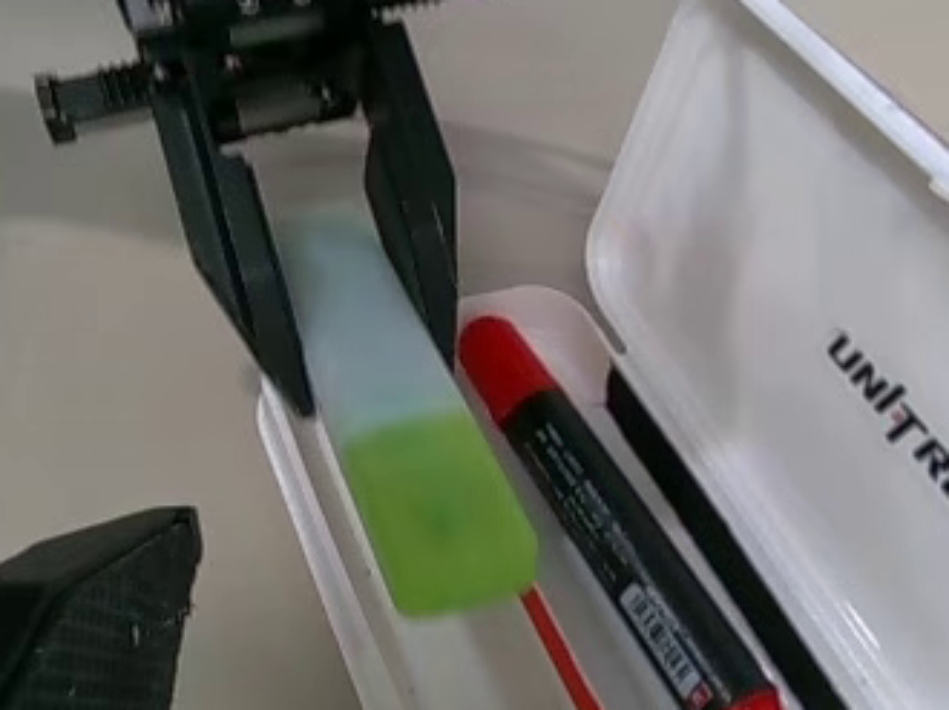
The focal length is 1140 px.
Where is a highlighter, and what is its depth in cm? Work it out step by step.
Position in the image: (401, 426)
Opposite edges: (330, 436), (459, 386)
Span in the image = sqrt((459 - 330)^2 + (436 - 386)^2) = 138 px
Physical span ≈ 2.6 cm
Distance = focal length * physical span / span in the image = 1140 * 2.6 / 138 = 21.5 cm
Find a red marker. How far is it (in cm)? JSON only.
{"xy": [616, 536], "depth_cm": 24.5}
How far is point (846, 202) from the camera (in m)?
0.232
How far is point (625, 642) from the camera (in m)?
0.249
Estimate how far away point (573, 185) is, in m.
0.349
